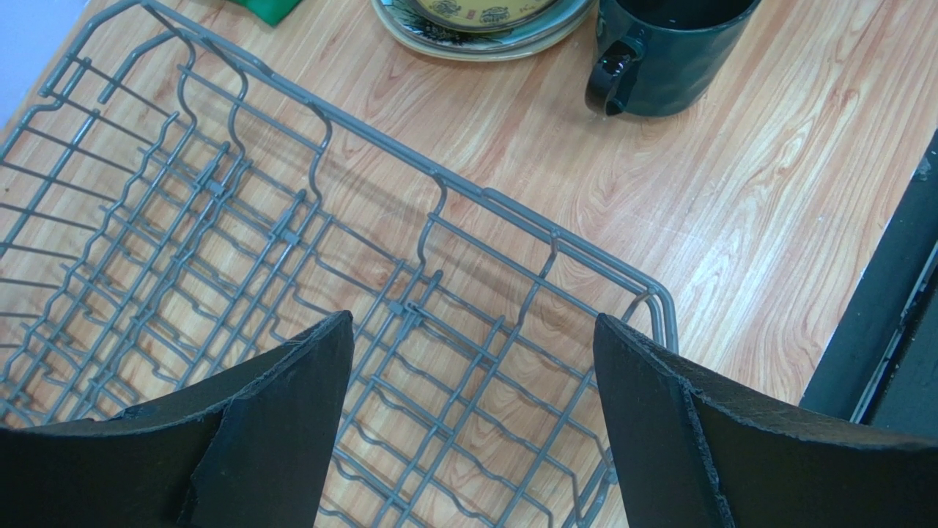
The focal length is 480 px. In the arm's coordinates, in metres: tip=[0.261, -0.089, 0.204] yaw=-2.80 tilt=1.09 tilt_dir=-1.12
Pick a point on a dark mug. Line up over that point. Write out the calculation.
Dark mug: pixel (665, 39)
Spot straight below the gripper: (528, 350)
Gap right in the picture: about 0.085 m
Gap up in the picture: about 0.163 m
Picture right, in the arm's axes = (cos(yaw), sin(yaw)) = (cos(-2.80), sin(-2.80)) = (-0.942, -0.335)
Picture up, in the arm's axes = (-sin(yaw), cos(yaw)) = (0.335, -0.942)
Move = gap right * picture right + gap up * picture up = 0.085 * (-0.942, -0.335) + 0.163 * (0.335, -0.942) = (-0.025, -0.182) m
Goal = tip + move = (0.261, -0.089) + (-0.025, -0.182) = (0.236, -0.271) m
Length of the move = sqrt((-0.025)^2 + (-0.182)^2) = 0.184 m
Already lined up (within 0.02 m)? 0.184 >= 0.02, so no
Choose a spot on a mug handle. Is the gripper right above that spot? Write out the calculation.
Mug handle: pixel (617, 59)
Spot straight below the gripper: (528, 350)
Gap right in the picture: about 0.061 m
Gap up in the picture: about 0.159 m
Picture right, in the arm's axes = (cos(yaw), sin(yaw)) = (cos(-2.80), sin(-2.80)) = (-0.942, -0.335)
Picture up, in the arm's axes = (-sin(yaw), cos(yaw)) = (0.335, -0.942)
Move = gap right * picture right + gap up * picture up = 0.061 * (-0.942, -0.335) + 0.159 * (0.335, -0.942) = (-0.004, -0.170) m
Goal = tip + move = (0.261, -0.089) + (-0.004, -0.170) = (0.257, -0.259) m
Length of the move = sqrt((-0.004)^2 + (-0.170)^2) = 0.170 m
Lined up (within 0.02 m)? 0.170 >= 0.02, so no
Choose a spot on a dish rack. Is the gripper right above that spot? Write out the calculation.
Dish rack: pixel (220, 213)
Spot straight below the gripper: (528, 350)
Gap right in the picture: about -0.252 m
Gap up in the picture: about 0.110 m
Picture right, in the arm's axes = (cos(yaw), sin(yaw)) = (cos(-2.80), sin(-2.80)) = (-0.942, -0.335)
Picture up, in the arm's axes = (-sin(yaw), cos(yaw)) = (0.335, -0.942)
Move = gap right * picture right + gap up * picture up = -0.252 * (-0.942, -0.335) + 0.110 * (0.335, -0.942) = (0.274, -0.019) m
Goal = tip + move = (0.261, -0.089) + (0.274, -0.019) = (0.535, -0.108) m
Length of the move = sqrt(0.274^2 + (-0.019)^2) = 0.275 m
Lined up (within 0.02 m)? 0.275 >= 0.02, so no
